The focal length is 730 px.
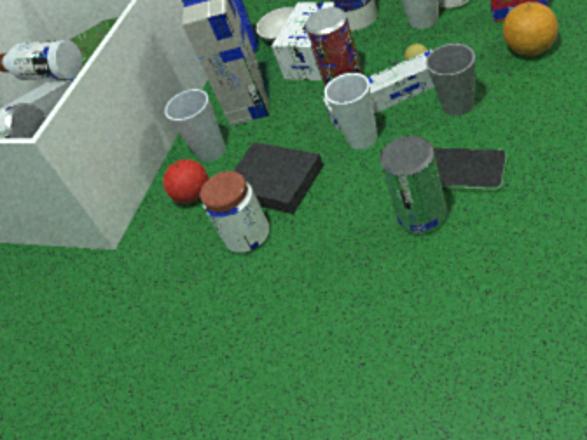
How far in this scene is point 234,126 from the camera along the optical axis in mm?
1188

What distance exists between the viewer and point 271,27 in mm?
1326

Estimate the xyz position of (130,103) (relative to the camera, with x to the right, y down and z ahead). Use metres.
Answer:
(-0.241, -0.172, 1.095)

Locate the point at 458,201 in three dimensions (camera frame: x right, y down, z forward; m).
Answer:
(0.218, -0.024, 0.956)

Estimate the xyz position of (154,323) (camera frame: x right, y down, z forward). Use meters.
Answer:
(-0.178, 0.133, 0.977)

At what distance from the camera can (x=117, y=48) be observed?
1.060 meters

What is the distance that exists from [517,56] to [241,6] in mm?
474

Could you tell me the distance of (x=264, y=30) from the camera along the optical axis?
4.321 ft

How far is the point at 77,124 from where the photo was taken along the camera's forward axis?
39.16 inches

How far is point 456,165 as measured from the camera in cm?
98.6

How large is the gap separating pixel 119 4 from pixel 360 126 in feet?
1.634

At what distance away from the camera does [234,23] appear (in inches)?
42.39

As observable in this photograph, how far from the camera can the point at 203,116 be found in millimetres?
1081

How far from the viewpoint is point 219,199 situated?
3.085ft

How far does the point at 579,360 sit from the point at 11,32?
1.037m

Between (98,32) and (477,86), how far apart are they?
0.624 metres
